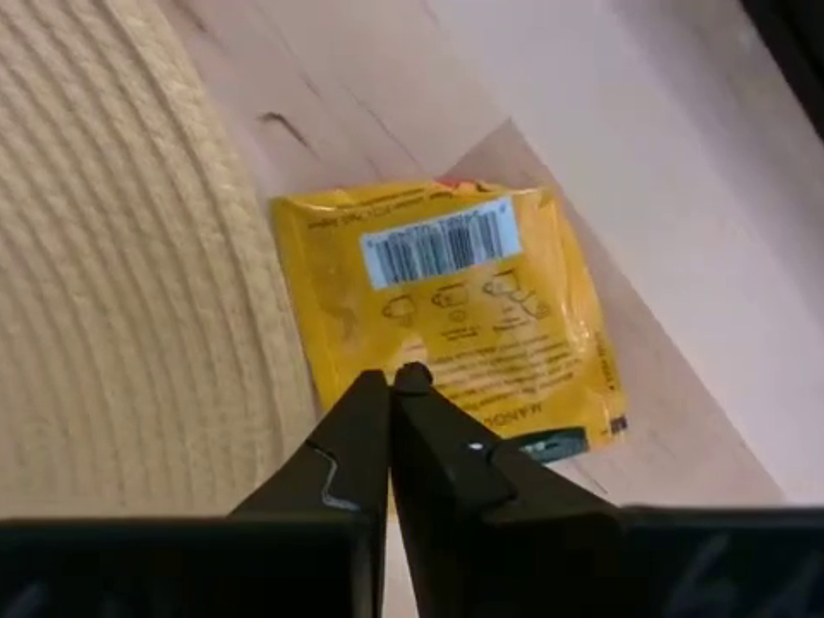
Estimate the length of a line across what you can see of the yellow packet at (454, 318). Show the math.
Actual span ≈ 6.8 cm
Edge pixels: (308, 359), (592, 280)
Apparent span = √((592 − 308)² + (359 − 280)²) = 295 px
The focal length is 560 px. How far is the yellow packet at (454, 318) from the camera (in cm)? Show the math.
Distance from the camera = focal length × actual span / apparent span = 560 × 6.8 / 295 = 12.9 cm
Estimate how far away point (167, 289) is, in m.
0.122
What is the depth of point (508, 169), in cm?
12.5
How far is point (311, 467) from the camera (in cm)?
6.8
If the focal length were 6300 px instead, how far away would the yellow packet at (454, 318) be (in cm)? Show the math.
Distance from the camera = focal length × actual span / apparent span = 6300 × 6.8 / 295 = 145.2 cm
